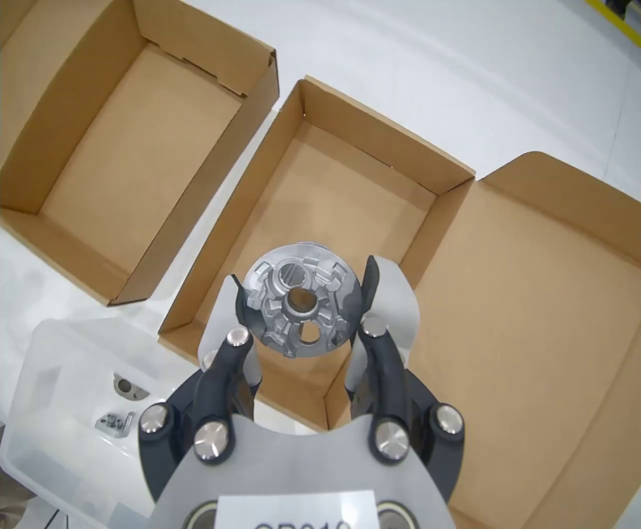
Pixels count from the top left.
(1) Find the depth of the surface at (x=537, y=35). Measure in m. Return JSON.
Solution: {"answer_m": 0.307}
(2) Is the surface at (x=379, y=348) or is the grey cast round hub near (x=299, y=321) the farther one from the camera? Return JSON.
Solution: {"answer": "grey cast round hub near (x=299, y=321)"}
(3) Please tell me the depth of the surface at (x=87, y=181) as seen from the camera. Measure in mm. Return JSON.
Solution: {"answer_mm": 314}
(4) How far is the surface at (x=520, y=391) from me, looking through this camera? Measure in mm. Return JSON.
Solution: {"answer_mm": 216}
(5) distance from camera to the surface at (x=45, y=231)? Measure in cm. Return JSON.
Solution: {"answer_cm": 30.1}
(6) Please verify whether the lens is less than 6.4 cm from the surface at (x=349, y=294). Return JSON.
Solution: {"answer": false}
